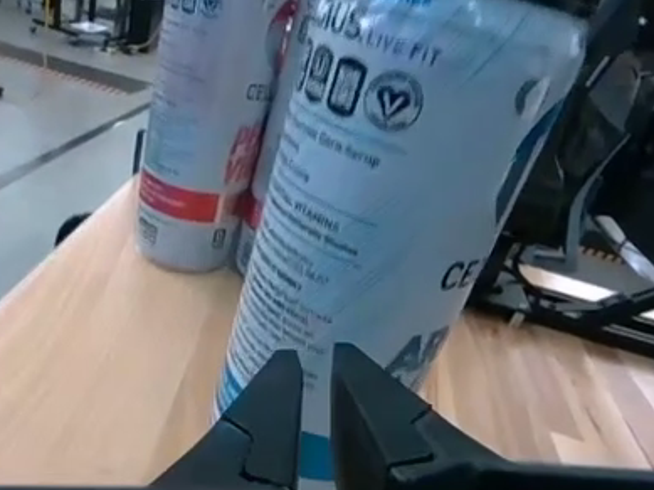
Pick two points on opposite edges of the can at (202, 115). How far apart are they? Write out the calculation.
True size ≈ 5.2 cm
Endpoints: (152, 107), (261, 126)
Size in the image = √((261 − 152)² + (126 − 107)²) = 111 px
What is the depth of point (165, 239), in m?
0.282
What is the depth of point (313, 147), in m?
0.117
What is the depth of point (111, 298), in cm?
25.9
